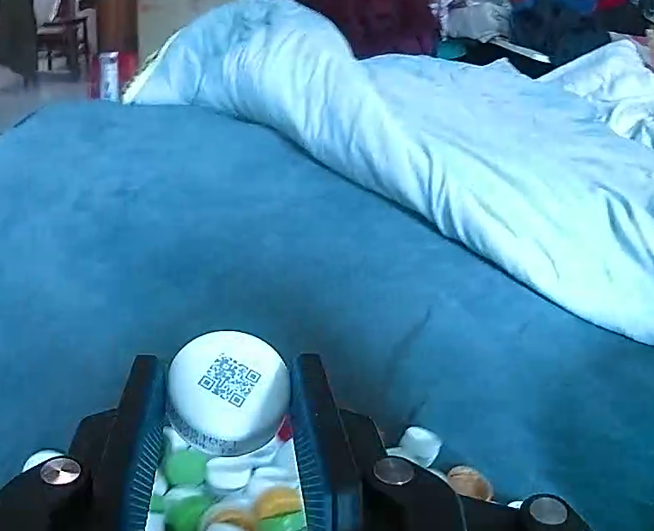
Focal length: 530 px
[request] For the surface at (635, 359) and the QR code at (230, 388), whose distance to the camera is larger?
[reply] the surface at (635, 359)
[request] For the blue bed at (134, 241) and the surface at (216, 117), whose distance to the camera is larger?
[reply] the surface at (216, 117)
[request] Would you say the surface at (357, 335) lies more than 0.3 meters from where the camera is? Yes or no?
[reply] yes
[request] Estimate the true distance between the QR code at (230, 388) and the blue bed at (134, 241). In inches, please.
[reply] 22.3 inches
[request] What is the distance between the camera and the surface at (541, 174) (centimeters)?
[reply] 81.0 centimeters
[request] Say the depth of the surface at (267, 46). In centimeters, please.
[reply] 102.5 centimeters
